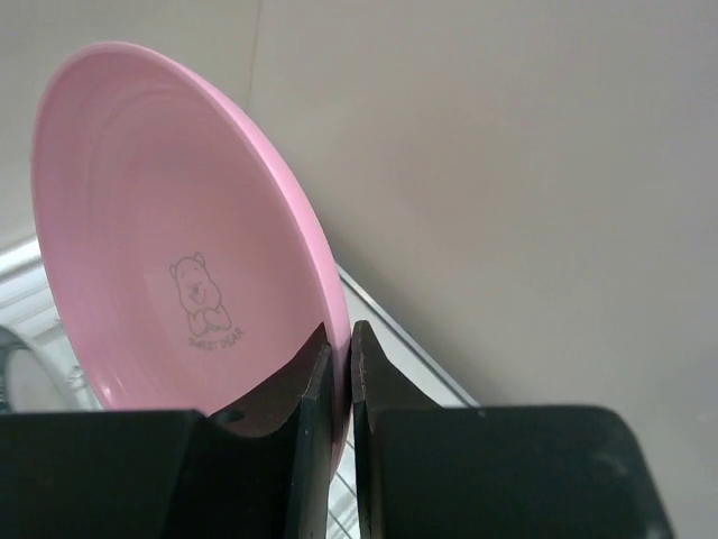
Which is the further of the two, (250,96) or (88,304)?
(250,96)

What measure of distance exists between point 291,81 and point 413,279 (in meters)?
0.301

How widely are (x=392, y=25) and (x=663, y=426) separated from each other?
506mm

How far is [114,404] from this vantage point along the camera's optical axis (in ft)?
0.735

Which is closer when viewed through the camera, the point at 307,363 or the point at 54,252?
the point at 307,363

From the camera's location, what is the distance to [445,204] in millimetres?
508

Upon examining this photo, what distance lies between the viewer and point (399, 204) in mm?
552

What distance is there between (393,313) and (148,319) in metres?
0.449

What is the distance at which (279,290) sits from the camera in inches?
6.96

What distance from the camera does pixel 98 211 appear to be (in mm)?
210

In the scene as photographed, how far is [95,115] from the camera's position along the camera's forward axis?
6.97 inches

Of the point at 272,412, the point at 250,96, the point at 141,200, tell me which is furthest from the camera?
the point at 250,96

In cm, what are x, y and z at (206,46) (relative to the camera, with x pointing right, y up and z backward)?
(-17.4, 25.5, -49.5)

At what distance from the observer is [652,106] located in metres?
0.332

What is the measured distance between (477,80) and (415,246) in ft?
0.720

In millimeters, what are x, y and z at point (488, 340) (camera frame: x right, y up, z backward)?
(165, -88, -573)

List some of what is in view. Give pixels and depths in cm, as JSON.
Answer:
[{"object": "round pink plastic plate", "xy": [169, 248], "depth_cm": 20.6}]

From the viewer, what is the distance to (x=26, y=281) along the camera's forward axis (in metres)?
0.486
